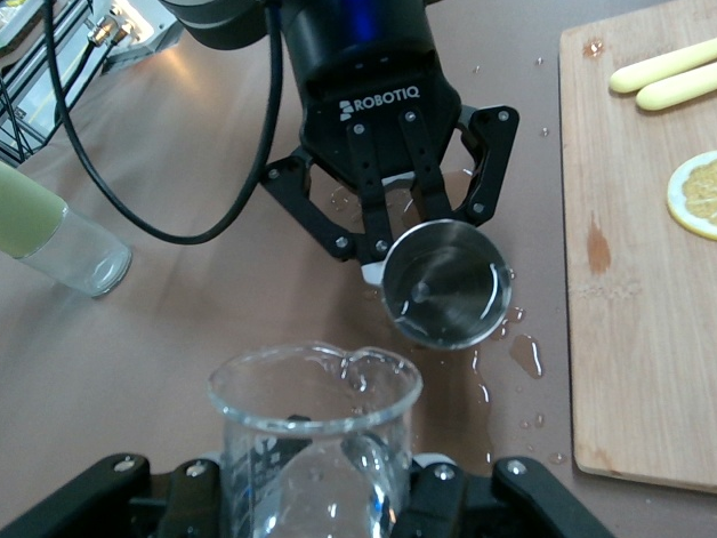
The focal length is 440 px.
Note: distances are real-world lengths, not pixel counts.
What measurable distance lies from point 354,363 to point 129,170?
1.764ft

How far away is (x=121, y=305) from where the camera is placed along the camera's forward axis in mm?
458

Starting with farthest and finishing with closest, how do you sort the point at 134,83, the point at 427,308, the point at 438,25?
1. the point at 134,83
2. the point at 438,25
3. the point at 427,308

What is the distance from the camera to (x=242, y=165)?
495 millimetres

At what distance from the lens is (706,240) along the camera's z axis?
0.757ft

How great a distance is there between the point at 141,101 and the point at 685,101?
74.3cm

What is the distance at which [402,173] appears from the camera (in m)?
0.20

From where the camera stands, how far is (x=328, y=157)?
20.8 cm

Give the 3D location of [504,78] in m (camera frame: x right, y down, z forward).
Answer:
(0.128, -0.168, 0.386)

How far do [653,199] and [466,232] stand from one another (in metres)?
0.15

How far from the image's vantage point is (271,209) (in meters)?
0.43

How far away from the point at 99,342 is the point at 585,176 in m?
0.46

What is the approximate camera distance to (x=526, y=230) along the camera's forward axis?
0.987ft

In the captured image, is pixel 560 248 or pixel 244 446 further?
pixel 560 248

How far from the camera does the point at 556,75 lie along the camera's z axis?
0.36 m

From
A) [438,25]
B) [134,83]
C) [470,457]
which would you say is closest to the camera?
[470,457]

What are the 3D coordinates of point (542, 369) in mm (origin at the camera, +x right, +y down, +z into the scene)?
(105, 57, 250)

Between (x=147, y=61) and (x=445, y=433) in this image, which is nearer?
(x=445, y=433)

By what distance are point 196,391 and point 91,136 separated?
1.962ft

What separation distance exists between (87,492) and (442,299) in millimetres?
132

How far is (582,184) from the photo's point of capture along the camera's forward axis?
0.917ft

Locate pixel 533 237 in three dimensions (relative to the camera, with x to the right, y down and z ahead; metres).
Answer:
(0.118, -0.021, 0.296)

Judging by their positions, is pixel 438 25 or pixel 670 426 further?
pixel 438 25
